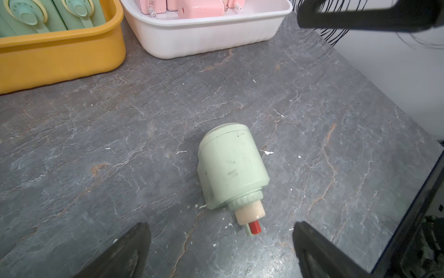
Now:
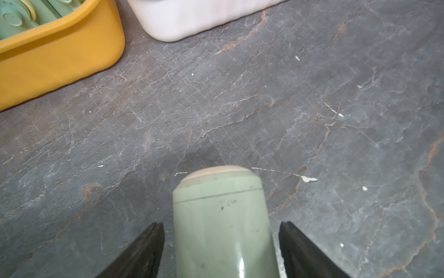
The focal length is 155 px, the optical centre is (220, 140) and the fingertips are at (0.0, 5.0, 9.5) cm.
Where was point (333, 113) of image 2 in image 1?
[278, 114]
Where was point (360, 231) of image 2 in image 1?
[300, 180]
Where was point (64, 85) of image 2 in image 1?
[61, 81]
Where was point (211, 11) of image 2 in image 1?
[199, 43]
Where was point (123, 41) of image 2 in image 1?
[124, 53]
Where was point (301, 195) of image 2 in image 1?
[265, 162]
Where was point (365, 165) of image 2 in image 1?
[298, 144]
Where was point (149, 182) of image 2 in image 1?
[155, 159]
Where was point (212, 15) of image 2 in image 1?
[198, 46]
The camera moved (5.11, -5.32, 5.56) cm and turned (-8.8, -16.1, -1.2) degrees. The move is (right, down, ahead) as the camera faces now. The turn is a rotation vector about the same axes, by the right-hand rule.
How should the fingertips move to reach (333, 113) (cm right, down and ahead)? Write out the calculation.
Same point in image 1: (278, 114)
Lens distortion: small
Without the rotation = (278, 114) rotated by (8.8, 16.1, 1.2) degrees = (340, 84)
Disparity in y = 84 − 113 = -29 px
Pixels from centre = 84 − 140 = -56 px
Depth = (focal length × move down − pixels from centre × move ahead) / disparity = (155 × (-5.32) − (-56) × 5.56) / (-29) = (-824.6 − (-311.36)) / (-29) = -513.24 / (-29) = 17.7 cm
Right of the camera ≈ 12.9 cm
Down from the camera ≈ -2.9 cm
Offset = (right, down, depth) − fingertips = (12.9, -2.9, 17.7) − (0.0, 5.0, 9.5) = (12.9, -7.9, 8.2) cm
Would the fingertips close on that exact spot? no
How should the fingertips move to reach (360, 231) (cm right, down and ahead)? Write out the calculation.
Same point in image 1: (300, 180)
Lens distortion: small
Without the rotation = (300, 180) rotated by (8.8, 16.1, 1.2) degrees = (362, 164)
Disparity in y = 164 − 231 = -67 px
Pixels from centre = 164 − 140 = 24 px
Depth = (focal length × move down − pixels from centre × move ahead) / disparity = (155 × (-5.32) − 24 × 5.56) / (-67) = (-824.6 − 133.44) / (-67) = -958.04 / (-67) = 14.3 cm
Right of the camera ≈ 13.0 cm
Down from the camera ≈ 7.8 cm
Offset = (right, down, depth) − fingertips = (13.0, 7.8, 14.3) − (0.0, 5.0, 9.5) = (13.0, 2.8, 4.8) cm
Would the fingertips close on that exact spot? no
